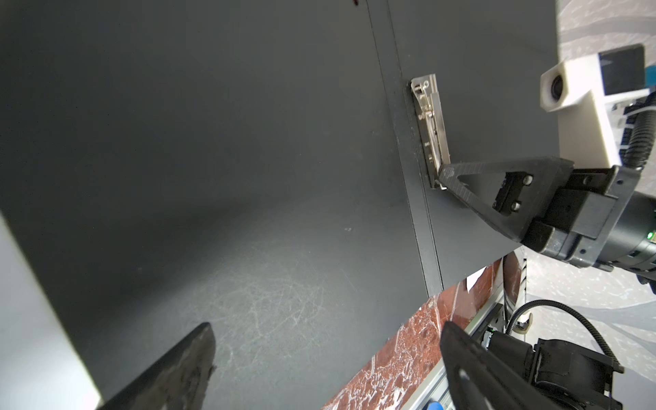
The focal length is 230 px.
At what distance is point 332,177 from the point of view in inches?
6.89

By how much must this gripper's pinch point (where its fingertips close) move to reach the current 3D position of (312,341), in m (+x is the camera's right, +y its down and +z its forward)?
(-0.010, 0.048, 0.084)

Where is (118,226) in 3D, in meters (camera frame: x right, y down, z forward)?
(-0.099, 0.010, 0.109)

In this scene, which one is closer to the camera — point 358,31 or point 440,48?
point 358,31

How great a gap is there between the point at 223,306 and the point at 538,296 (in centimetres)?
78.8

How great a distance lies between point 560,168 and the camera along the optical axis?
0.575 ft

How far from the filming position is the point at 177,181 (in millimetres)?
121

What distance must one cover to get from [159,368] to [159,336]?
66 mm

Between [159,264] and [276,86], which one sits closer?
[159,264]

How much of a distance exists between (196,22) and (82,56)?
5.2 cm

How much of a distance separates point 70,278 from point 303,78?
15.7 cm

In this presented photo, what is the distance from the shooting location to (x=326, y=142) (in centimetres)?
17.0

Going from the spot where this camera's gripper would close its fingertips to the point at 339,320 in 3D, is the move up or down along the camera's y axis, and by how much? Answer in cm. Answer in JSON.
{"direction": "down", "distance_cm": 4.0}

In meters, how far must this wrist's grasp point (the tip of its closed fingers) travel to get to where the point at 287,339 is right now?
0.086

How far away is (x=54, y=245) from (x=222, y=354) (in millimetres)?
97

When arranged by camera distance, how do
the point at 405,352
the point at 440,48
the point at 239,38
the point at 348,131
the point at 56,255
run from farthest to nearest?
the point at 405,352 → the point at 440,48 → the point at 348,131 → the point at 239,38 → the point at 56,255

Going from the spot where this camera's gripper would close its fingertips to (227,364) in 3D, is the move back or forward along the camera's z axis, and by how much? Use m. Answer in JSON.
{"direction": "forward", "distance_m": 0.048}

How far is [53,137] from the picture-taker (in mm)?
95

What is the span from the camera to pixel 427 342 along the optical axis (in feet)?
0.984

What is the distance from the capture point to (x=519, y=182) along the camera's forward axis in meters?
0.192

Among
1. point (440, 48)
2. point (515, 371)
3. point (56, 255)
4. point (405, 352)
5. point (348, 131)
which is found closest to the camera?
point (56, 255)

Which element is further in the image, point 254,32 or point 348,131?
point 348,131

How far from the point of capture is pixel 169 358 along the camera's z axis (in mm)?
73

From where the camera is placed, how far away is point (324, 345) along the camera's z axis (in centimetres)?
18.5

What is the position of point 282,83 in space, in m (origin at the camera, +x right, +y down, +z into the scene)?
(-0.029, -0.073, 0.149)

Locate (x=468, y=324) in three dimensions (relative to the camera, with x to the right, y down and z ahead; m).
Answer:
(0.236, 0.187, 0.383)

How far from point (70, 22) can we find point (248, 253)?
125 millimetres
